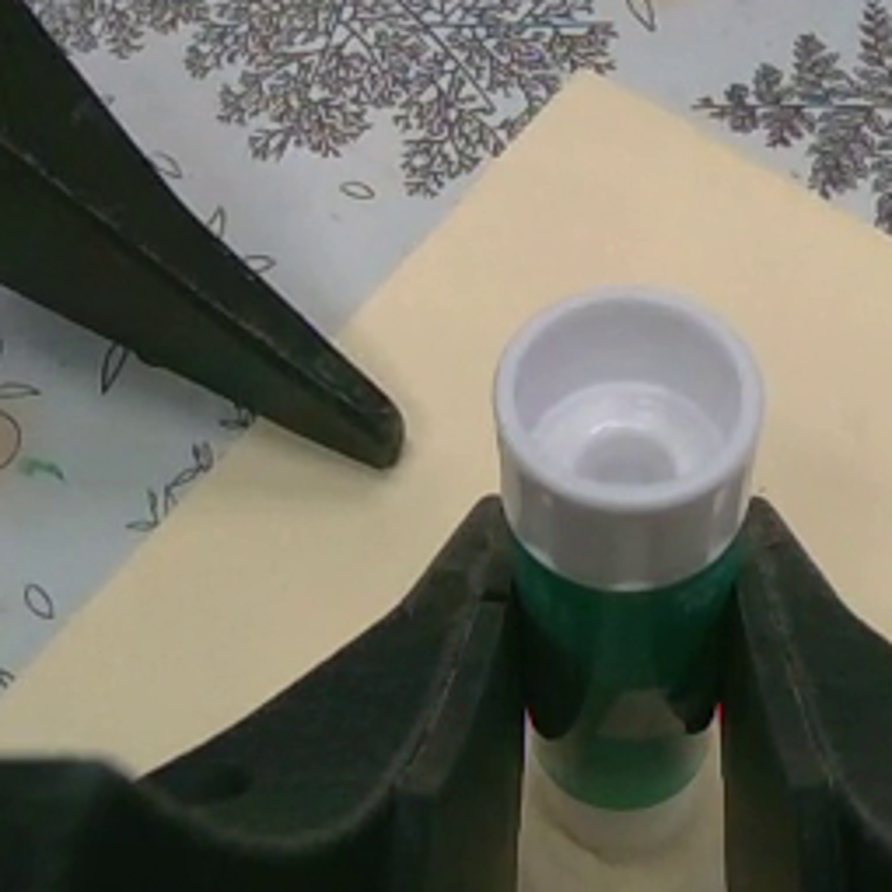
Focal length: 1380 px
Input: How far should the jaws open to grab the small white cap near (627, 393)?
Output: 0.018 metres
